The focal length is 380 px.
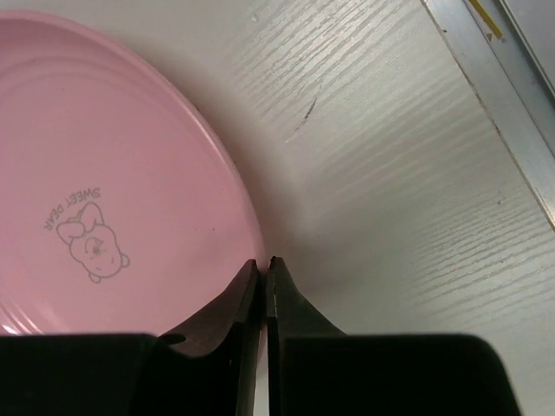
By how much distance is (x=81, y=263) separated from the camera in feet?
0.601

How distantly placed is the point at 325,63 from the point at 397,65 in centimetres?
2.5

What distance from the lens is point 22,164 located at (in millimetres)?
179

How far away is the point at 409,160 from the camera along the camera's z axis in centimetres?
13.7

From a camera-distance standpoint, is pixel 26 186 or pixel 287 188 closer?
pixel 287 188

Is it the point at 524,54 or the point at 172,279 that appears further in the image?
the point at 172,279

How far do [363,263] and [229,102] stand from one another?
0.084 meters

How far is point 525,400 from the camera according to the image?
0.151 m

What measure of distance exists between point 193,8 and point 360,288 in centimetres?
12.9

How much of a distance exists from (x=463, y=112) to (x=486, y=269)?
6.0cm

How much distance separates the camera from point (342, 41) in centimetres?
13.2

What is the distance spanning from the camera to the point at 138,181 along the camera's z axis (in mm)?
162

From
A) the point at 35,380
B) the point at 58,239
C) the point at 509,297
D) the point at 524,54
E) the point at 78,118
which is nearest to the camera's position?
the point at 35,380

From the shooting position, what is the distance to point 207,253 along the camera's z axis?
161 mm

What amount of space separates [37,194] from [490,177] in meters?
0.197

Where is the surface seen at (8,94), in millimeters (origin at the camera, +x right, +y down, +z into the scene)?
(-122, -51, 170)

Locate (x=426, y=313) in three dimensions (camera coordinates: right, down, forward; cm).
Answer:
(6.1, 4.3, 15.3)

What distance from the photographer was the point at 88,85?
158 millimetres

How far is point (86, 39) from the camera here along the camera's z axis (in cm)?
14.8

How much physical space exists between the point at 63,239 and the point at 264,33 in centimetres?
13.5

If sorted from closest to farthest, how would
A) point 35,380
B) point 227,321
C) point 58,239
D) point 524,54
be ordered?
point 35,380, point 227,321, point 524,54, point 58,239

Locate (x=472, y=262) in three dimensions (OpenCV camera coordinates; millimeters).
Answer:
(74, 21, 142)

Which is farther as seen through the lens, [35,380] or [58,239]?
[58,239]
